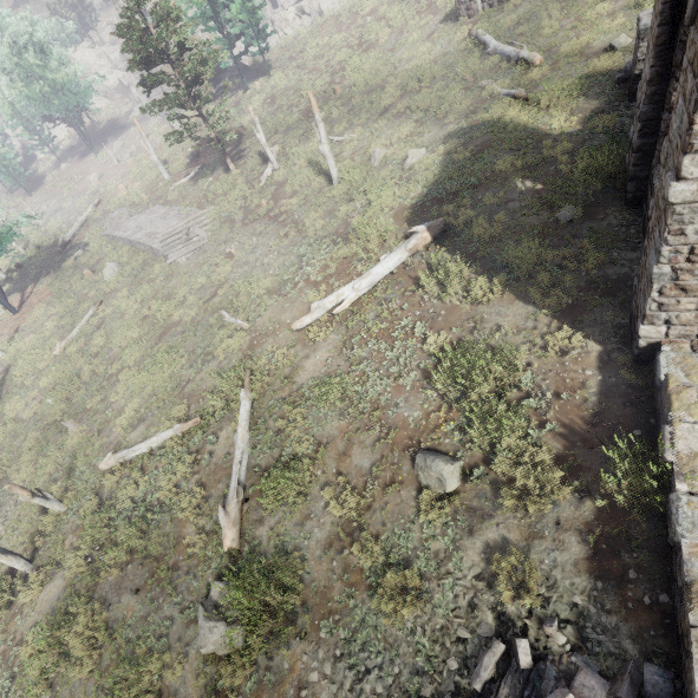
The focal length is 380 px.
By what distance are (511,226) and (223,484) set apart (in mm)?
10429

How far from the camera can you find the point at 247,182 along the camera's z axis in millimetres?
24056

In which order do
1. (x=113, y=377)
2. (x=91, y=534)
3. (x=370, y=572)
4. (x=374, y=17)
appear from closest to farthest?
(x=370, y=572)
(x=91, y=534)
(x=113, y=377)
(x=374, y=17)

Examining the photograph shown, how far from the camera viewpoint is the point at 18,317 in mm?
28048

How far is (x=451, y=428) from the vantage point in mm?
8138

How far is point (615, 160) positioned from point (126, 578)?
16506mm

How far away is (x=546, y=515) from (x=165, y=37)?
28.2 metres

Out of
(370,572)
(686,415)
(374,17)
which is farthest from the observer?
(374,17)

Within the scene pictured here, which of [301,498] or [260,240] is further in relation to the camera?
[260,240]

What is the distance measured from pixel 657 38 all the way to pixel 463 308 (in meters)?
6.15

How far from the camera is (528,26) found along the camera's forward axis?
1781 cm

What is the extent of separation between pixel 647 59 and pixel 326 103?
2131 centimetres

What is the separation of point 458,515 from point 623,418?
11.3 feet

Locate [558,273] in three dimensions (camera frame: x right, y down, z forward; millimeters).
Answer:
(5069, -1822, 9146)

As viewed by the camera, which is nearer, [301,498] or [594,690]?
[594,690]

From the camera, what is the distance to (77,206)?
133ft

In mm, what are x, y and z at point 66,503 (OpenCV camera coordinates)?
(-9114, 5012, 12197)

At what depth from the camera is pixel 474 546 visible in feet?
21.5

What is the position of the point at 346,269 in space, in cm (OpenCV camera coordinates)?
(-7, -256, 1236)

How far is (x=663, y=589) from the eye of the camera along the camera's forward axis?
4914 mm

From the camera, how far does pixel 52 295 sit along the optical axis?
27.6 m

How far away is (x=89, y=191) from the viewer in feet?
137

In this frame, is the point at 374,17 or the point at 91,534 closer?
the point at 91,534
